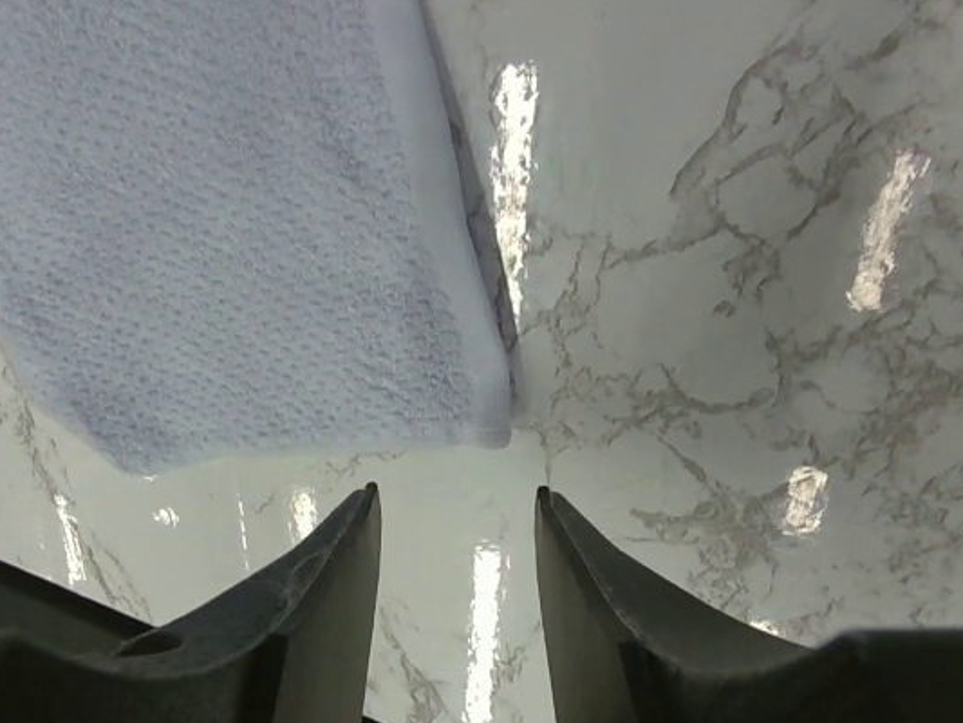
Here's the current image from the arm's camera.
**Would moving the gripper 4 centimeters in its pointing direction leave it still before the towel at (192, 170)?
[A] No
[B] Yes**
[B] Yes

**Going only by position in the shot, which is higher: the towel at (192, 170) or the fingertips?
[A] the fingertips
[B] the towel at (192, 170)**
[B] the towel at (192, 170)

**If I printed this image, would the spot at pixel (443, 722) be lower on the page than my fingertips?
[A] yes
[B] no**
[A] yes

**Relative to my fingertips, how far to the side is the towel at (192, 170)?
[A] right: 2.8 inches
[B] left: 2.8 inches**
[B] left: 2.8 inches

